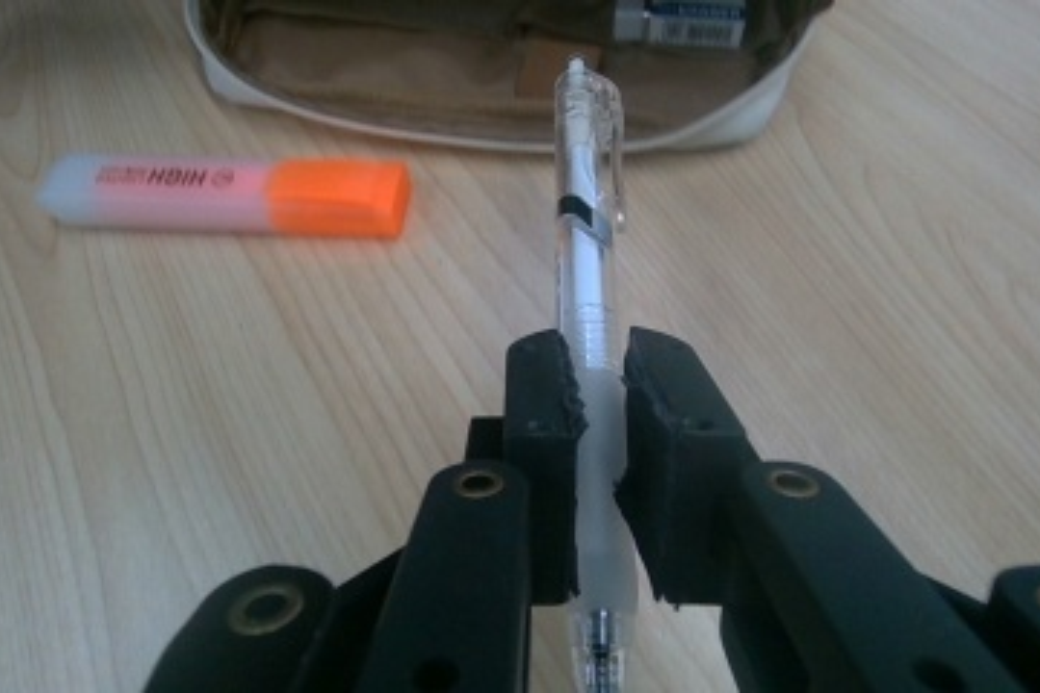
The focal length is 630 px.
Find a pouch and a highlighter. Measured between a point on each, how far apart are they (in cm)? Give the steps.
Pouch: pixel (423, 70), depth ≈ 22.0 cm
Highlighter: pixel (296, 194), depth ≈ 18.9 cm
Gap in the image plane ≈ 6.1 cm
Depth gap = 22.0 − 18.9 = 3.1 cm
Distance = √(gap in the image plane² + depth gap²) = √(6.1² + 3.1²) = 6.8 cm
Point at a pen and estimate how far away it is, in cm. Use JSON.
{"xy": [587, 99], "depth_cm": 12.0}
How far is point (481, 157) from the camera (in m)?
0.20
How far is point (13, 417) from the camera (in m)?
0.18
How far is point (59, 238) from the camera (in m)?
0.21
